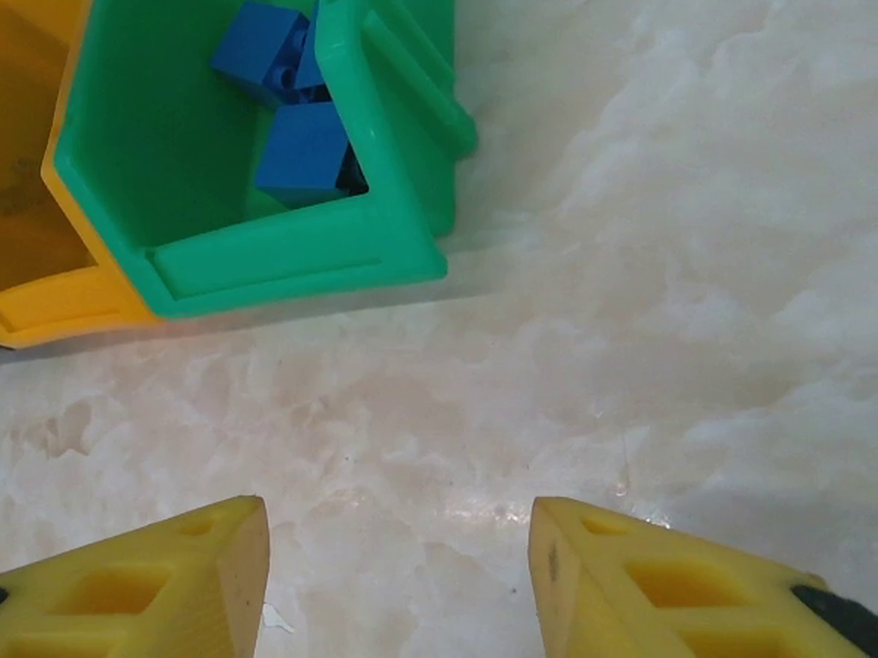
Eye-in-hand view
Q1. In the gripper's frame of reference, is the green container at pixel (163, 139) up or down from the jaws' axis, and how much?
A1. 1.2 inches up.

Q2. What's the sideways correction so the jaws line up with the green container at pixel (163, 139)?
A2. 3.5 inches to the left.

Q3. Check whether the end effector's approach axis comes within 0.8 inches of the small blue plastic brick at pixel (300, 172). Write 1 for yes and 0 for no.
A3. 0

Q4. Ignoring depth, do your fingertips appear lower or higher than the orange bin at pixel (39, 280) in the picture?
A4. Lower.

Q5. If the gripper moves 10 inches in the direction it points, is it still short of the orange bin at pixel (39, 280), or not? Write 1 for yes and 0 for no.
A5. 0

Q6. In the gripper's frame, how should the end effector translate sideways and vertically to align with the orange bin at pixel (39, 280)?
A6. 6.0 inches to the left and 1.1 inches down.

